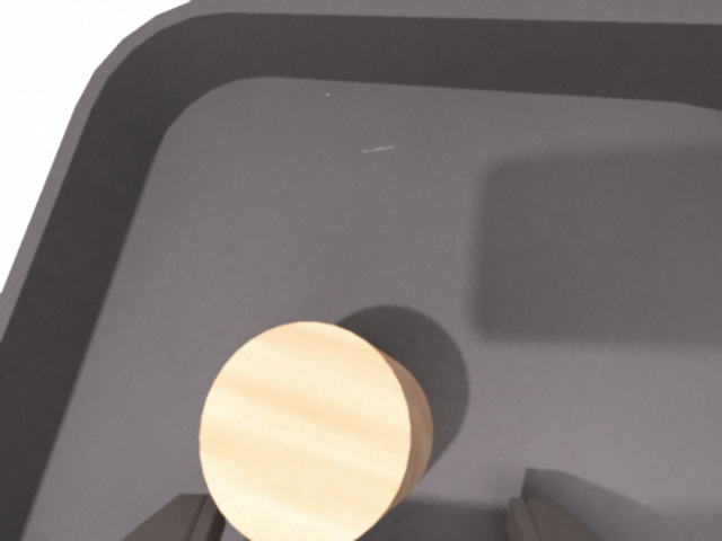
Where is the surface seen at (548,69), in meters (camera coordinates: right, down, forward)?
(0.038, -0.041, 0.106)

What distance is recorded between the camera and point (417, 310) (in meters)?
0.11

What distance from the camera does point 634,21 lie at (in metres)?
0.09

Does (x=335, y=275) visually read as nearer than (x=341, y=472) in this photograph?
No

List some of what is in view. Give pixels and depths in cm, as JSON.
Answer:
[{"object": "cylinder", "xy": [313, 435], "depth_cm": 7.5}, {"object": "tray", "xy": [396, 228], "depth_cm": 11.4}]

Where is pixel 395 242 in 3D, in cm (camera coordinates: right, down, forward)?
(0.7, -0.6, 11.3)

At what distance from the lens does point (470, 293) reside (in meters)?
0.11

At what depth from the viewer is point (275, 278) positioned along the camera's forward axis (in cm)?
11.7

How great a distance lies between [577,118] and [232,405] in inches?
3.54

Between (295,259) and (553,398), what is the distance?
2.38 inches

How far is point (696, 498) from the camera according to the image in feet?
0.29

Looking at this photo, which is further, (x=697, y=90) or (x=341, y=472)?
(x=697, y=90)

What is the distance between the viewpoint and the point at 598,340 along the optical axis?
0.10 m

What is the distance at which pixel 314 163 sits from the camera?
12.3 centimetres

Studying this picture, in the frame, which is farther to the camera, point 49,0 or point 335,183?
point 49,0

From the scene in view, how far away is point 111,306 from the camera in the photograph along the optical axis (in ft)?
0.41

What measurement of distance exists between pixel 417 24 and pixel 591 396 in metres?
0.08
